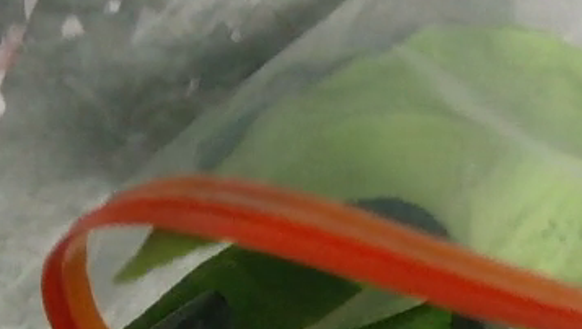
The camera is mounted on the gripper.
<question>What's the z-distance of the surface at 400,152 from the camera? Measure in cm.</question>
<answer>About 18.5 cm.</answer>
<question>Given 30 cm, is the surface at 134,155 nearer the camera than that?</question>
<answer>Yes.</answer>
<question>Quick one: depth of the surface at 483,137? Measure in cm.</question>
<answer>About 19.9 cm.</answer>
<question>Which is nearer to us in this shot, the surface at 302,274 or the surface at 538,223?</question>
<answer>The surface at 302,274.</answer>
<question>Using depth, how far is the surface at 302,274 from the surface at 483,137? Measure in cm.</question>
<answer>About 8.4 cm.</answer>
